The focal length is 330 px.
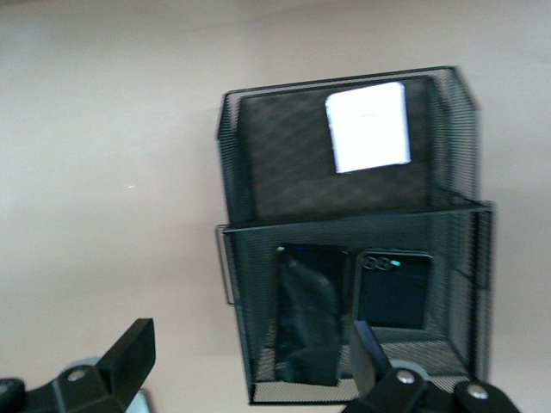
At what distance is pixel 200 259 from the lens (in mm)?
486

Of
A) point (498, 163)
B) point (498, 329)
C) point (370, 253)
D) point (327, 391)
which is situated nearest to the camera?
point (370, 253)

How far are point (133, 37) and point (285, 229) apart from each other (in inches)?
13.04

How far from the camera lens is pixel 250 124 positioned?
17.15 inches

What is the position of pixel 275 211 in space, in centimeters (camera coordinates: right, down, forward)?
(-0.2, 0.5, 45.9)

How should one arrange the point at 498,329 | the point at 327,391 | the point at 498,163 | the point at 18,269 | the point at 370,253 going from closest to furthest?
the point at 370,253, the point at 327,391, the point at 498,163, the point at 498,329, the point at 18,269

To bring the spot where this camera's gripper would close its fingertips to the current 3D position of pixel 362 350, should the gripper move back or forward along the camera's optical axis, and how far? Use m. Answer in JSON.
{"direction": "back", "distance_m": 0.038}

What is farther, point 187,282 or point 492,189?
point 187,282

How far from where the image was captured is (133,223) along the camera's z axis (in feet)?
1.589

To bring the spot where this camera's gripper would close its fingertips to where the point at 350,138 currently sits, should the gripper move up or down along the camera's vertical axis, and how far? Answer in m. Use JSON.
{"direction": "up", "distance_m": 0.134}

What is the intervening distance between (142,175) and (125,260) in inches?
5.25

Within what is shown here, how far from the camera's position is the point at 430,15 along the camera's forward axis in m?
0.391

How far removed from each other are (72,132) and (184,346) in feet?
1.177

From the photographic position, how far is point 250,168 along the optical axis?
1.469 ft

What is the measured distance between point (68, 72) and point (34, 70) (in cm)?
4.8

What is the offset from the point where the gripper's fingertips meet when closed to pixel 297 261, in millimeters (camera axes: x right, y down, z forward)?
(31, -5, 173)

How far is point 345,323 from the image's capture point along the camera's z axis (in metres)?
0.338

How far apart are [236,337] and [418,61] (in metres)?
0.457

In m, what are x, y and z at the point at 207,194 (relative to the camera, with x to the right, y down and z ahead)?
(-0.097, -0.019, 0.464)

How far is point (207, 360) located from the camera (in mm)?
523

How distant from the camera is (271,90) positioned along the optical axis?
1.400ft

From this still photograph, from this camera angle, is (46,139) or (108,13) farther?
(46,139)

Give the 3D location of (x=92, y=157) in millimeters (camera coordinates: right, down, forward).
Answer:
(-262, -72, 469)

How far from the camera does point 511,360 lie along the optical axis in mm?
471

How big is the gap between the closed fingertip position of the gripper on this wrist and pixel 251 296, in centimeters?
21.6

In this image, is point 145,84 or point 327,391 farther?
point 145,84

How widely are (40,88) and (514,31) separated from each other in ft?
1.996
